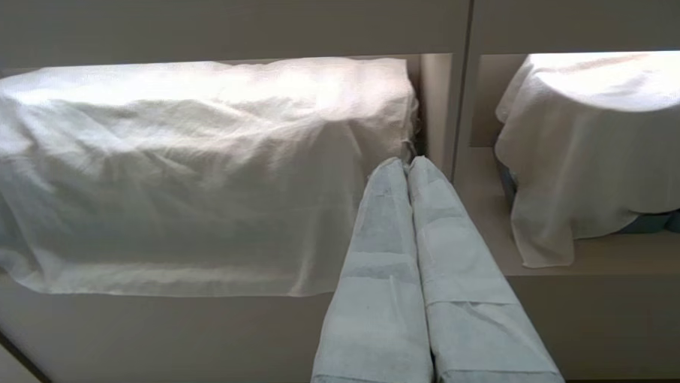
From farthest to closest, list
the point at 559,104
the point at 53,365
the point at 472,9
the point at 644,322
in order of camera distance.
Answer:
the point at 53,365 → the point at 644,322 → the point at 559,104 → the point at 472,9

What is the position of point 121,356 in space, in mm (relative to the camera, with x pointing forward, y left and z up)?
(1032, 455, -344)

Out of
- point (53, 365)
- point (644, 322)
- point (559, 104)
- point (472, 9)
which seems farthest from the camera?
point (53, 365)

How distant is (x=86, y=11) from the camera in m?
0.522

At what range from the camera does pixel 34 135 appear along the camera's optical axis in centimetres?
84.7

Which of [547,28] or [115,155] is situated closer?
[547,28]

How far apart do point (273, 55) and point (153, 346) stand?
712 millimetres

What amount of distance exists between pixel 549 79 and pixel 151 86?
675 mm

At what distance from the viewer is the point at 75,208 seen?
85.4 centimetres

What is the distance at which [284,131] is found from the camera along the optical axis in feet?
2.590

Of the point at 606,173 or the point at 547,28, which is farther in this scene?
the point at 606,173

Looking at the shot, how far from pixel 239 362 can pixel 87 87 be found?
610mm

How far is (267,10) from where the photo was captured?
1.683 ft

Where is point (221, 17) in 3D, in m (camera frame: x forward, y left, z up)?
(0.520, 0.124, 0.181)

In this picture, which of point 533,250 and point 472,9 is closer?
point 472,9

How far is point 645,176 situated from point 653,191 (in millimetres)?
40

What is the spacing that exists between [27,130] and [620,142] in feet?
3.172

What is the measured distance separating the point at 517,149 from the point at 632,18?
1.177 ft

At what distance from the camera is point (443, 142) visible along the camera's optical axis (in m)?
0.628

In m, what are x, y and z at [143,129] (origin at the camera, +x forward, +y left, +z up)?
(0.839, 0.328, 0.104)

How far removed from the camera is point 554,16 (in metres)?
0.501

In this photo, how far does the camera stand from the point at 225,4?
50.9cm

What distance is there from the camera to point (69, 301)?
2.962ft
